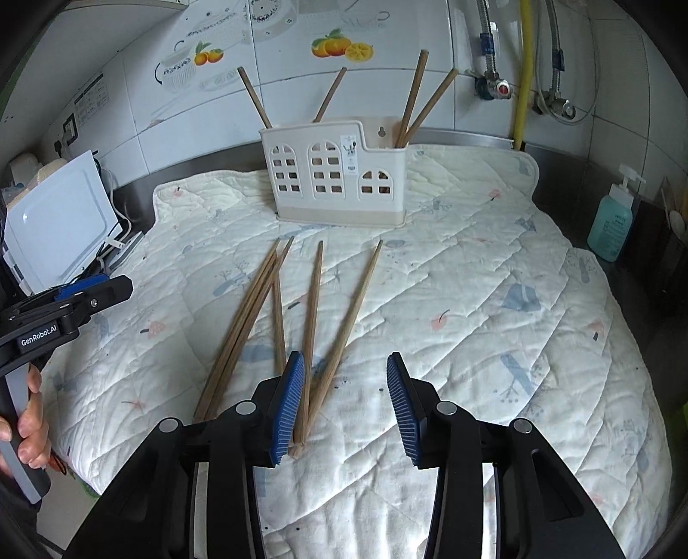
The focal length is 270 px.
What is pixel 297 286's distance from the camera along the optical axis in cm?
26.9

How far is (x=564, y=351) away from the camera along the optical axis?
0.169 metres

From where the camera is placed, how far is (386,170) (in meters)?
0.292

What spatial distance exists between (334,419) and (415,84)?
29.5 centimetres

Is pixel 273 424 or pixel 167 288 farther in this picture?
pixel 167 288

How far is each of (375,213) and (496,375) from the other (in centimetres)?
24.4

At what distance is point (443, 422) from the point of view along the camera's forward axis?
7.0 centimetres

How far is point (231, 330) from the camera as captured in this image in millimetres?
230

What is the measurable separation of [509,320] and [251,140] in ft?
1.622

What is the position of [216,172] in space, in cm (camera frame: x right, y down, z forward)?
(-24.0, -22.9, 42.7)

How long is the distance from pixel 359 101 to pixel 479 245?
0.996 feet

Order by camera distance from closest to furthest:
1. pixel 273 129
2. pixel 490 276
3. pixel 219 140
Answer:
pixel 490 276 < pixel 273 129 < pixel 219 140

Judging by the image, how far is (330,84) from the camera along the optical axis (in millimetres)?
339

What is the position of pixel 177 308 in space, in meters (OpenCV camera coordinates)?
(-0.190, 0.019, 0.262)

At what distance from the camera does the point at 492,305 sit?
22.1 centimetres

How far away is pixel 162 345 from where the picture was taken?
22.4cm

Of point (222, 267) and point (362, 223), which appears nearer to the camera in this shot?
point (222, 267)

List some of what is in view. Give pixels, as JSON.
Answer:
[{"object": "blue soap dispenser", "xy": [612, 224]}]
